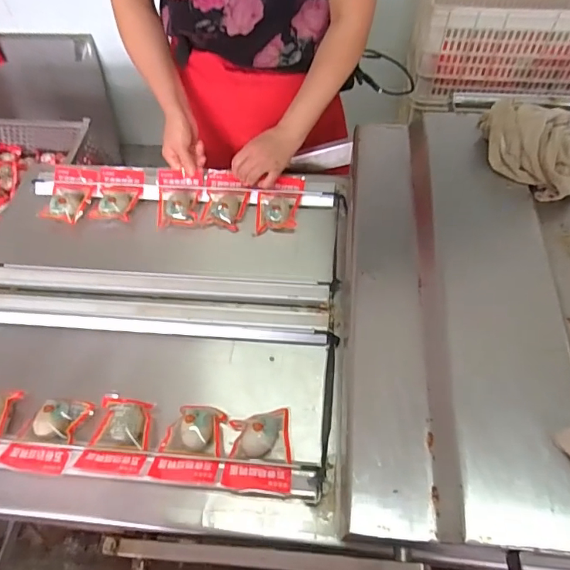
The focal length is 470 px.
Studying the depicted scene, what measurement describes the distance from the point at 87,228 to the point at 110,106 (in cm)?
150.3

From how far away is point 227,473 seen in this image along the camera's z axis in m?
0.638

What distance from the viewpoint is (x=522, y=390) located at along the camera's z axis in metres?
0.555

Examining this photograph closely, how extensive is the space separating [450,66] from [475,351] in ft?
4.229

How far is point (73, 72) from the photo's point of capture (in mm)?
2131

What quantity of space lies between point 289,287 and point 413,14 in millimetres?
1424

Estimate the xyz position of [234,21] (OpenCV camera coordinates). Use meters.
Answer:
(-0.087, -0.454, 0.804)

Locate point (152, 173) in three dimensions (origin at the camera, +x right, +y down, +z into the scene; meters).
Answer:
(-0.280, -0.234, 0.984)

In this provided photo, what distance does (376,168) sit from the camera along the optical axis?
32.27 inches

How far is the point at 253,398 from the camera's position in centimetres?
74.4

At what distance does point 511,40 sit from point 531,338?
1.253 m

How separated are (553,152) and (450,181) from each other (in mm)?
157

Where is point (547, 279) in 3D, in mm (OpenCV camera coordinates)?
(364, -8, 648)

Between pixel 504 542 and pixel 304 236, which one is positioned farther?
pixel 304 236

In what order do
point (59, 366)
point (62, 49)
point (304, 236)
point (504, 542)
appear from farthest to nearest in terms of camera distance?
point (62, 49), point (304, 236), point (59, 366), point (504, 542)

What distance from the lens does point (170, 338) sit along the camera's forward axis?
853mm

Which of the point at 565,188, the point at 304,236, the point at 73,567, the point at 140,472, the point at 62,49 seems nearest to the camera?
the point at 140,472

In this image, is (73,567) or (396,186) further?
(73,567)

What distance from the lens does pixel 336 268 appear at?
0.872 metres

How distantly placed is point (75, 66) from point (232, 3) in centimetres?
168.3

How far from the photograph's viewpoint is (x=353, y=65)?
0.904 m

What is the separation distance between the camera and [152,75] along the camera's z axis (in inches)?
37.47

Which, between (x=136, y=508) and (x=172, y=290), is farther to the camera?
(x=172, y=290)
